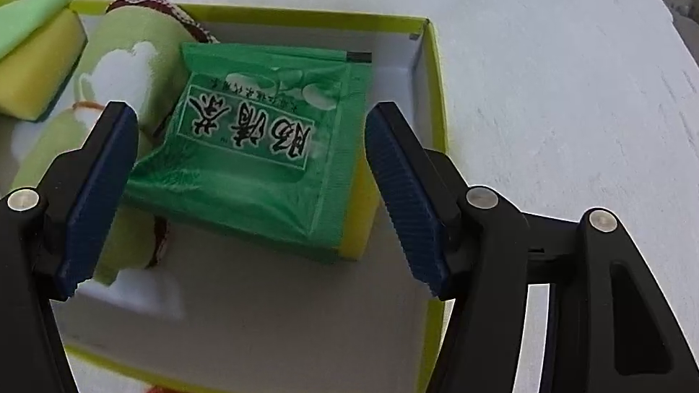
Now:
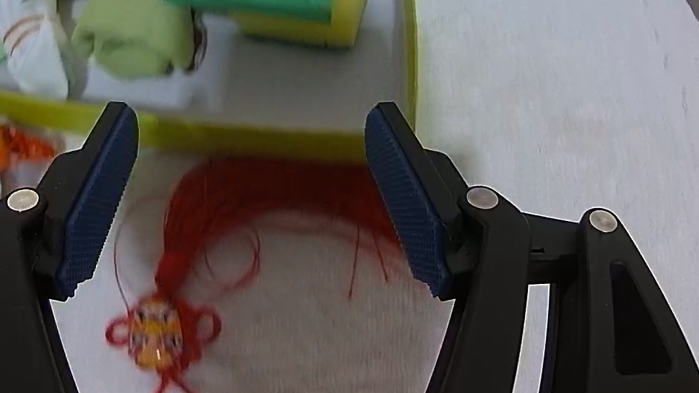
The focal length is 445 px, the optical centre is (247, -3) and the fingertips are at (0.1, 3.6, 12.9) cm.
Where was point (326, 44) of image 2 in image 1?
[324, 248]
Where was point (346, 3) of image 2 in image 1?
[358, 224]
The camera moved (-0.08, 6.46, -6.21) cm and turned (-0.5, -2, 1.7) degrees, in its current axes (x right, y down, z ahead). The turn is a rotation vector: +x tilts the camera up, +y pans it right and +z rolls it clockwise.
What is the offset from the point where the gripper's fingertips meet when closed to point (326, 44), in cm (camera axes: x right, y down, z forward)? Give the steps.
Match in image 1: (324, 248)
Lens distortion: too large to triangulate
Depth by eye ~ 19.9 cm
Right of the camera = (x - centre x) * depth / focal length = (326 - 247) * 19.9 / 445 = 3.5 cm
Down from the camera = (y - centre y) * depth / focal length = (44 - (-3)) * 19.9 / 445 = 2.1 cm
From the fingertips = (right, down, depth) - fingertips = (3.5, 2.1, 19.9) - (0.1, 3.6, 12.9) = (3.4, -1.5, 7.0) cm
Would the fingertips close on that exact spot? no
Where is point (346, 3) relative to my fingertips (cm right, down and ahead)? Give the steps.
Match in image 1: (358, 224)
Lens distortion: too large to triangulate
Depth by eye ~ 18.4 cm
Right of the camera = (x - centre x) * depth / focal length = (346 - 247) * 18.4 / 445 = 4.1 cm
Down from the camera = (y - centre y) * depth / focal length = (3 - (-3)) * 18.4 / 445 = 0.2 cm
From the fingertips = (right, down, depth) - fingertips = (4.1, 0.2, 18.4) - (0.1, 3.6, 12.9) = (4.0, -3.4, 5.5) cm
Would the fingertips close on that exact spot? no
